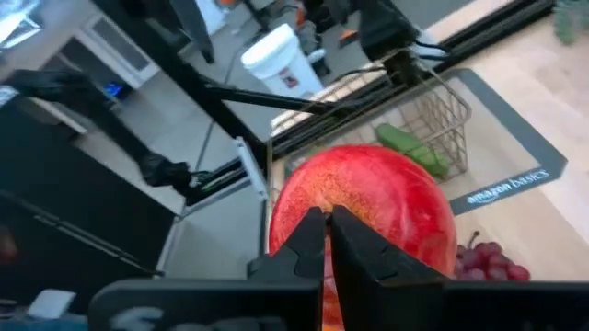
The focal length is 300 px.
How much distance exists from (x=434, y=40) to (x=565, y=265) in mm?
490

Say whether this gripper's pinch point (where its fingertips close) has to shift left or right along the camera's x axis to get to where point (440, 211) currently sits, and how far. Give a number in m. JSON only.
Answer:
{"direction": "right", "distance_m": 0.042}

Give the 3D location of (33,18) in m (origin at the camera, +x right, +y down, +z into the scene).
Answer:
(-3.366, -1.907, 3.786)

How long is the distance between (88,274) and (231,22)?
6.696ft

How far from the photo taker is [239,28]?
94.80 inches

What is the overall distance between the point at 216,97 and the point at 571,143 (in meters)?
0.56

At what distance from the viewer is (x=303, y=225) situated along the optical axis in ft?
0.28

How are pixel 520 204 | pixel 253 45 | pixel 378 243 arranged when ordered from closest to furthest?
1. pixel 378 243
2. pixel 520 204
3. pixel 253 45

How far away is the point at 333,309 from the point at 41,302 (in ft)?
4.63

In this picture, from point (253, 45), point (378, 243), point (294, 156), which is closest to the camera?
point (378, 243)

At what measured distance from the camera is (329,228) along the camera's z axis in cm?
9.6

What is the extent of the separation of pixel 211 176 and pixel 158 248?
175.9 centimetres

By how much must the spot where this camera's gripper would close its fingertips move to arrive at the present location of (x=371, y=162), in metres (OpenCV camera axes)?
(0.019, -0.020, 0.006)

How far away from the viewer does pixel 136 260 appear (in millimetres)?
2057

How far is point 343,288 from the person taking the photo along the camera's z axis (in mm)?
81

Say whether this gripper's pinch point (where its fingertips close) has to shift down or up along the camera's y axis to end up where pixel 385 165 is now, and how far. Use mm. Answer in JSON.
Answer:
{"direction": "up", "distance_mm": 19}

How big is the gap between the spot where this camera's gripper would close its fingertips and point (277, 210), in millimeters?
25

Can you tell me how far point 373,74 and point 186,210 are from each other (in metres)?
2.32

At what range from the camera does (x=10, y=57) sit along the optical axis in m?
3.77

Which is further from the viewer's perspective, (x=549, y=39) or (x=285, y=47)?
(x=285, y=47)

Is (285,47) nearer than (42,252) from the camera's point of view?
No

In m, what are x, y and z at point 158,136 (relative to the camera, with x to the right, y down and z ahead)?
(-1.987, -0.445, 4.300)

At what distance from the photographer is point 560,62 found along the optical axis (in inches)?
17.39

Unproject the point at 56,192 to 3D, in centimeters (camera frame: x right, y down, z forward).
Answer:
(-144.3, 15.4, 177.5)

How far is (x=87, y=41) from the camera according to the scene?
4348 mm

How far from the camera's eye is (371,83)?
0.65m

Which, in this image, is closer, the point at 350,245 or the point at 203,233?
the point at 350,245
